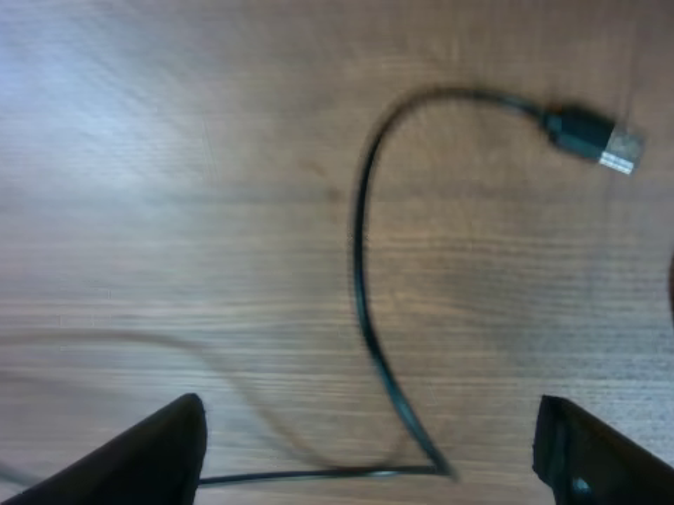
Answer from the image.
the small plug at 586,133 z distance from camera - 16 cm
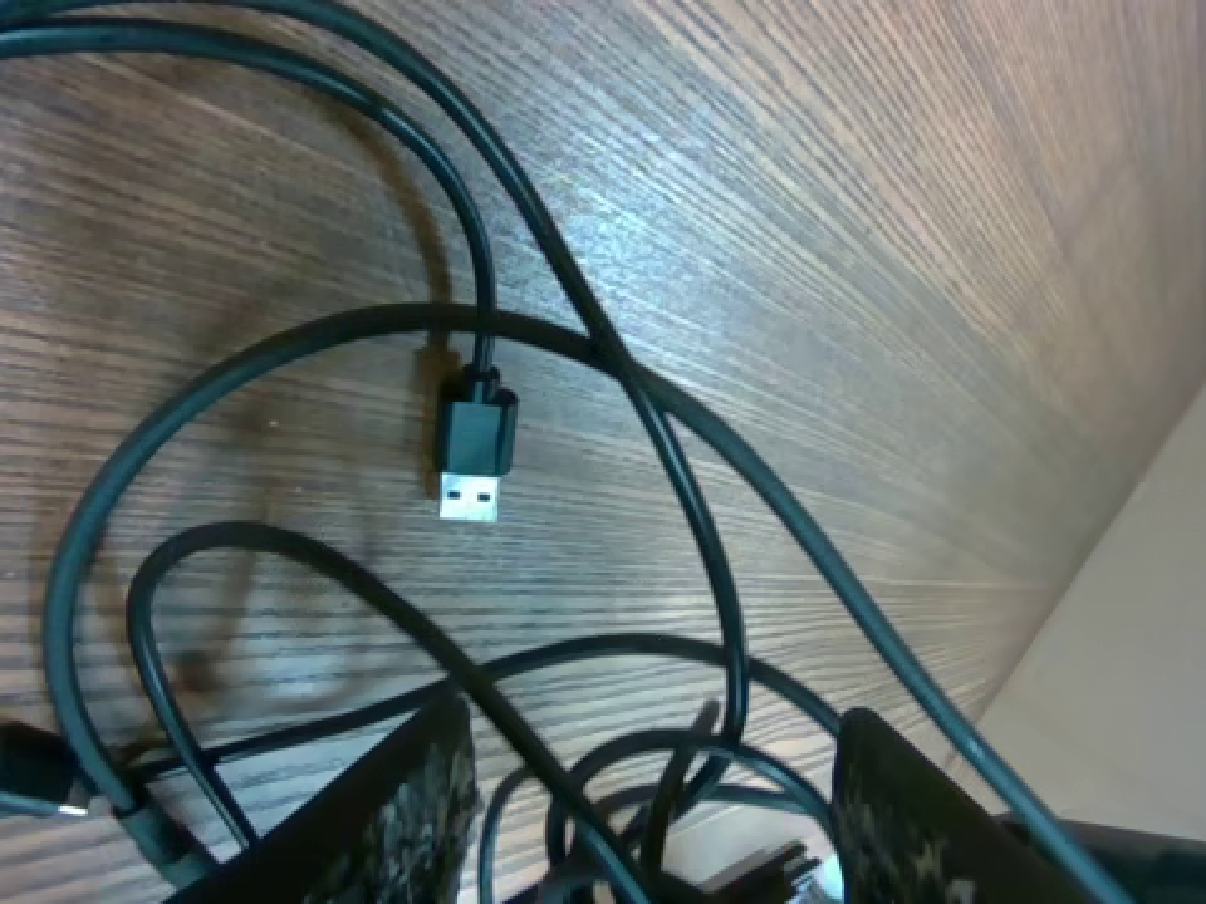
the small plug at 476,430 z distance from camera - 16 cm
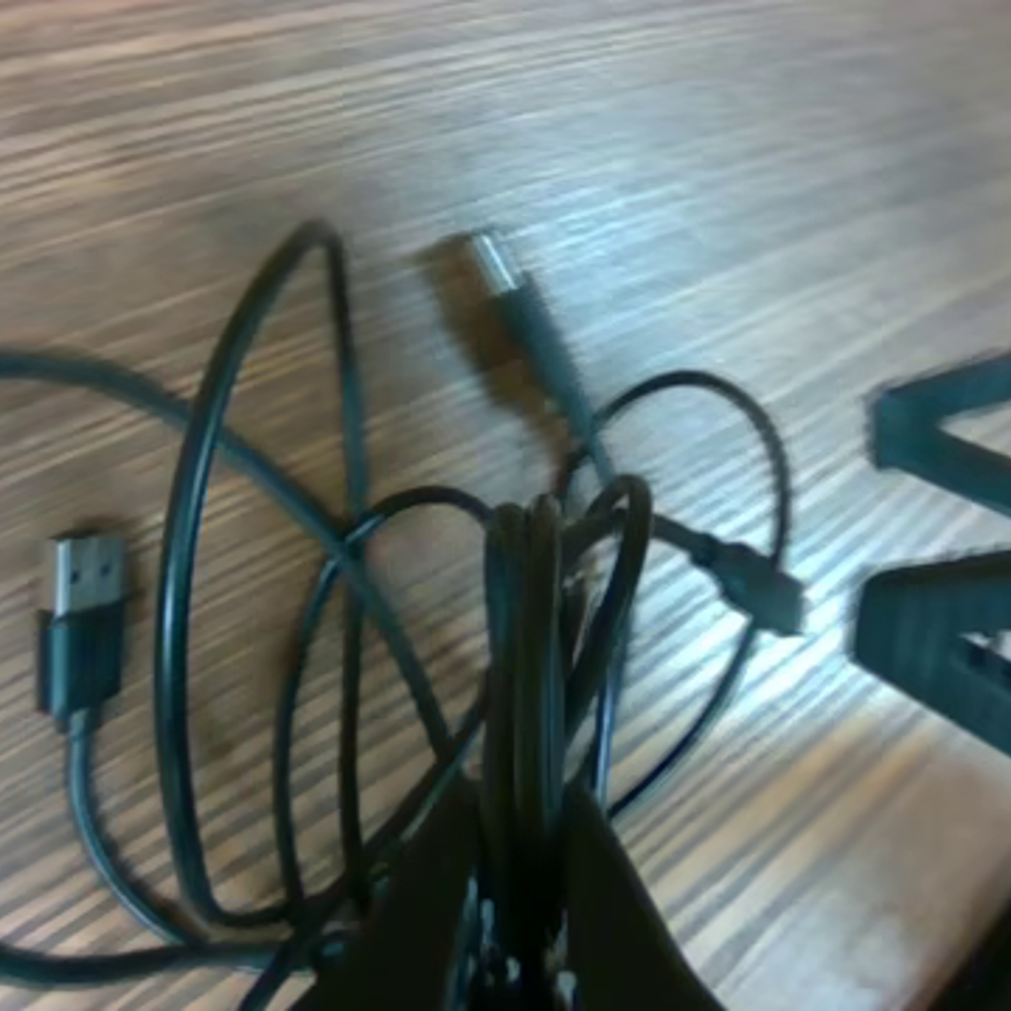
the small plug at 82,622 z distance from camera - 15 cm
